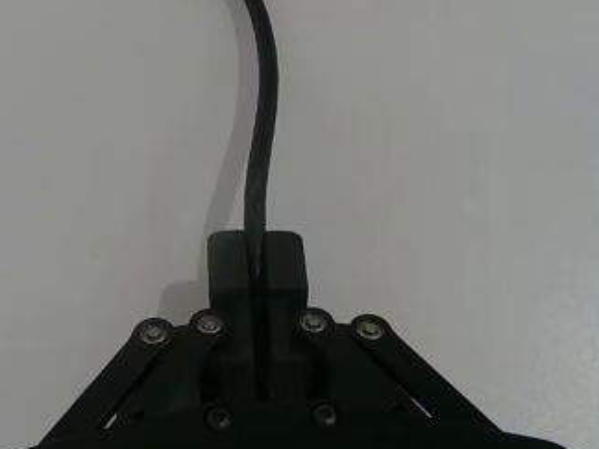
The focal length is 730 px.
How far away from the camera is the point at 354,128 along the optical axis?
0.20 metres

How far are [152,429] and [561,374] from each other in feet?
0.35

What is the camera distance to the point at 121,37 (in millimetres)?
212

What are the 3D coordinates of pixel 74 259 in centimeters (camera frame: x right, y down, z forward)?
(-5.9, 0.9, 18.6)

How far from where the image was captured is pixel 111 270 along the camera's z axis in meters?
0.18

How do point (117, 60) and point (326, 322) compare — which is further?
point (117, 60)

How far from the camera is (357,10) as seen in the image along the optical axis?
216 mm

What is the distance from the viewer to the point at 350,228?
0.623 feet

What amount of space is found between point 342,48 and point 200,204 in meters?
0.06

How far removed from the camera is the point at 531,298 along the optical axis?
7.23 inches

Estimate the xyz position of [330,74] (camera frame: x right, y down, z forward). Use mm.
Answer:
(8, -43, 208)

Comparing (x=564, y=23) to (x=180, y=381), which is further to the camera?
(x=564, y=23)

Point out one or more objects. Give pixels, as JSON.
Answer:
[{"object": "cord", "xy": [263, 76]}]

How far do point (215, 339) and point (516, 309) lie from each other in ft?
0.26

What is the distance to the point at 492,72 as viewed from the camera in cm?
20.8

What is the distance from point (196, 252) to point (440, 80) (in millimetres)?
84

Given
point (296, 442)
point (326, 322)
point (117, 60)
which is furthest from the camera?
point (117, 60)

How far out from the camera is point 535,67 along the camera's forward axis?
0.686ft
